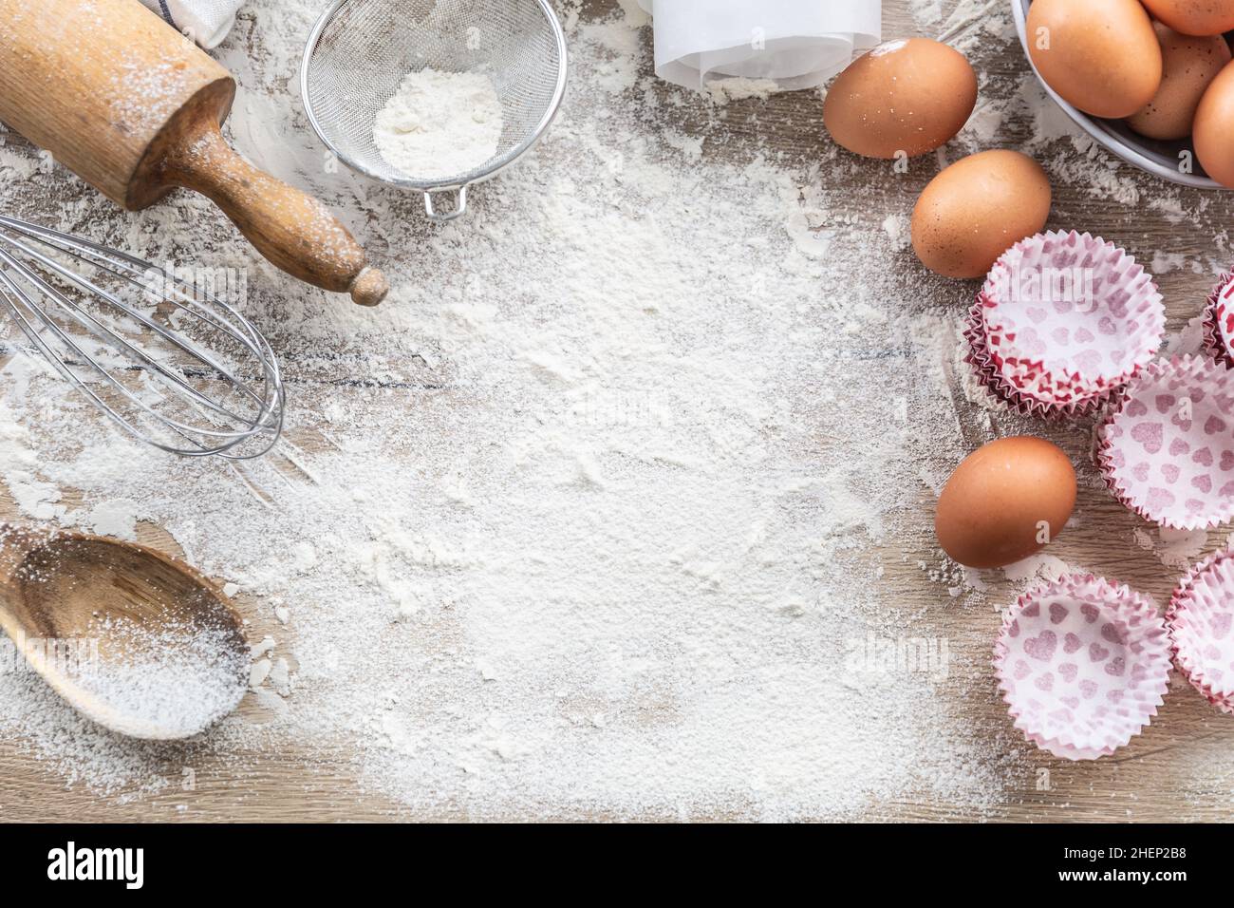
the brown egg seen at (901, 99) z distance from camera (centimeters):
46
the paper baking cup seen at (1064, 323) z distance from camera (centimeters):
48
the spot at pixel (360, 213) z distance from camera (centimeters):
50
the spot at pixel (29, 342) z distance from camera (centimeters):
50
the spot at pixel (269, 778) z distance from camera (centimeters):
50
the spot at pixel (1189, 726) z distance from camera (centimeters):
50
